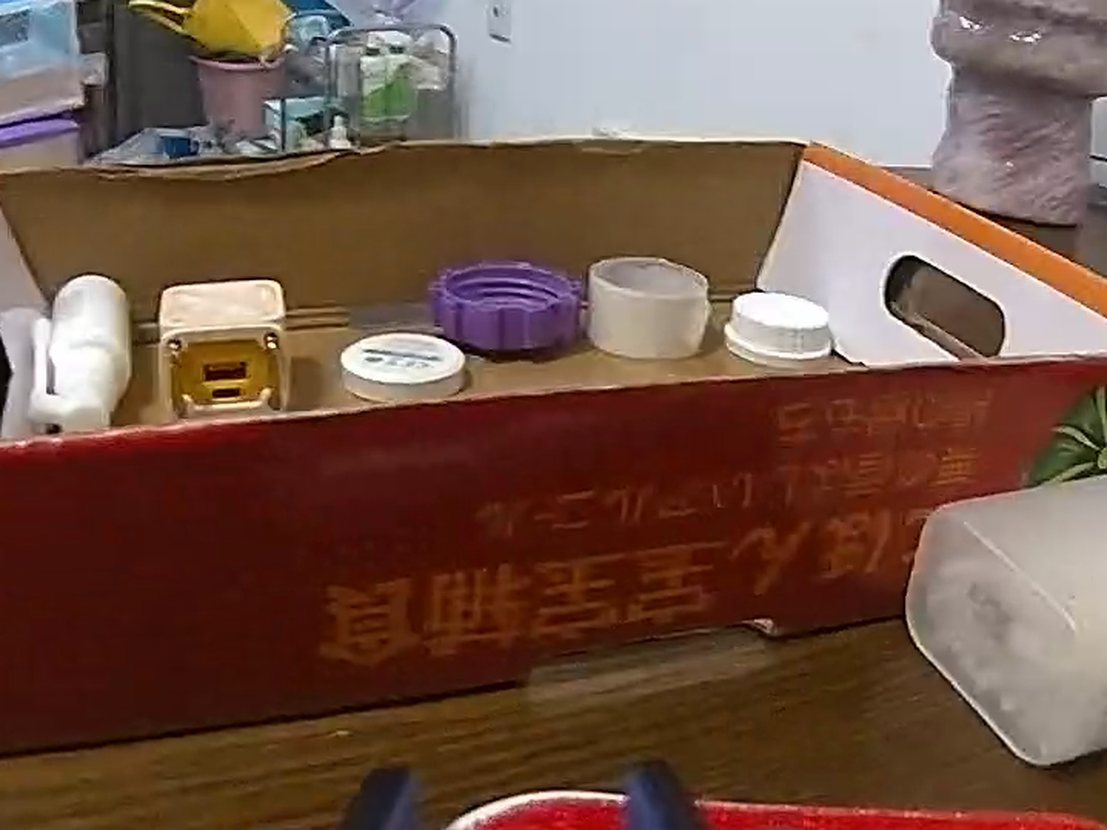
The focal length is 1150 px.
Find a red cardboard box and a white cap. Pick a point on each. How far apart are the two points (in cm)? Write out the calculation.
Red cardboard box: at (331, 553), depth: about 21.4 cm
White cap: at (776, 331), depth: about 41.7 cm
Gap across the image: about 14.8 cm
Depth gap = 41.7 - 21.4 = 20.3 cm
Straight-line distance = sqrt(gap across the image^2 + depth gap^2) = sqrt(14.8^2 + 20.3^2) = 25.1 cm
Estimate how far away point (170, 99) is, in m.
2.838
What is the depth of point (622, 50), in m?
1.540
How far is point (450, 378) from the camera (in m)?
0.374
